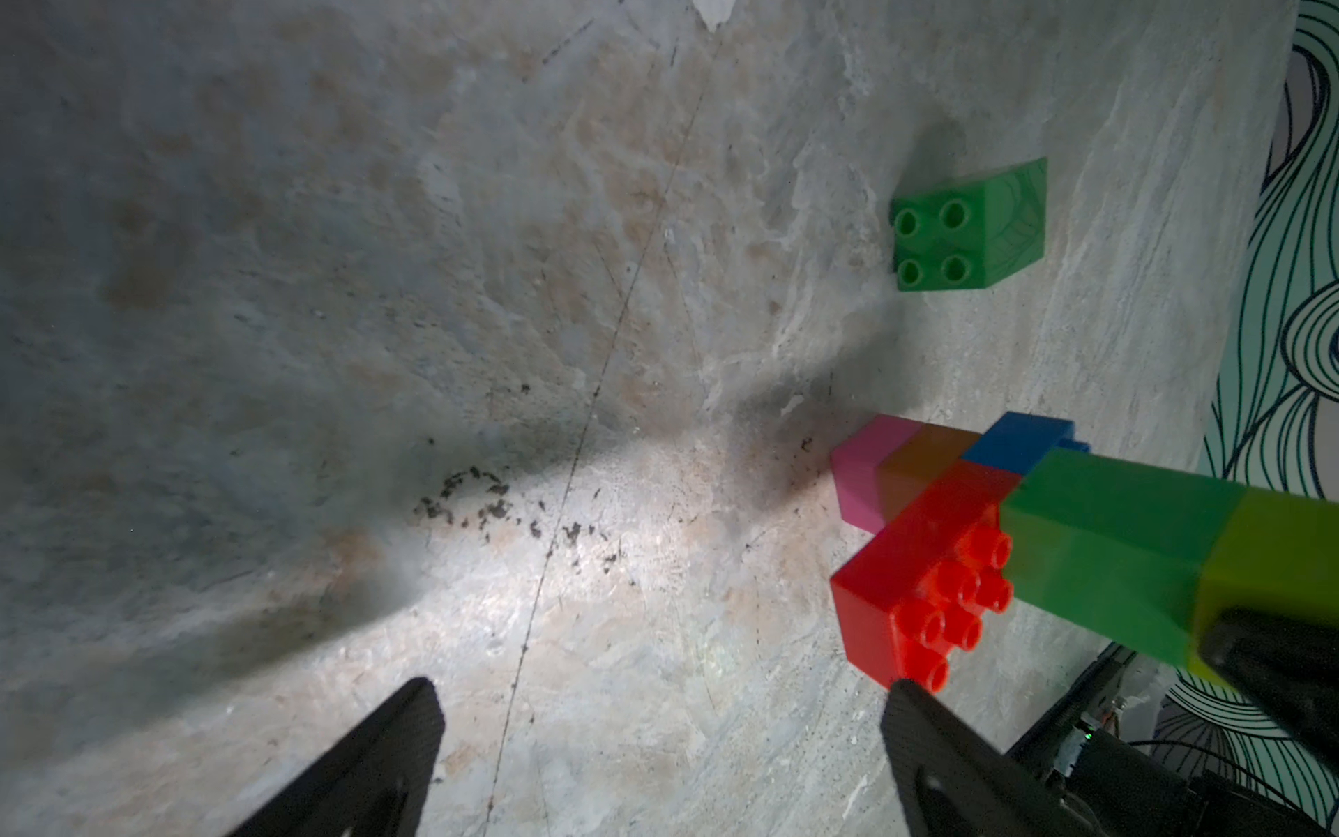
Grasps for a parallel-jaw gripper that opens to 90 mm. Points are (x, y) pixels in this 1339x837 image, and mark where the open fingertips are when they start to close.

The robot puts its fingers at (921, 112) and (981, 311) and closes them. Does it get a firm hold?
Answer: Yes

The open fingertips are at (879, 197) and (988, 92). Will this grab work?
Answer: No

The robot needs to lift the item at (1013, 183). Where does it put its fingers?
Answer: [[939, 149], [944, 308]]

